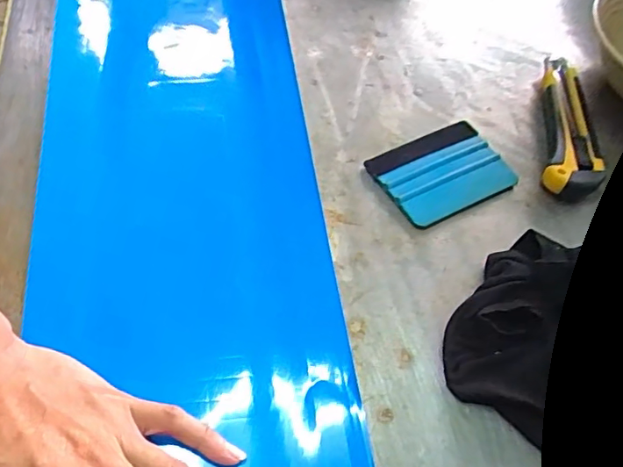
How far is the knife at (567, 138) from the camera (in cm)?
42.8
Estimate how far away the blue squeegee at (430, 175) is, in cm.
40.8
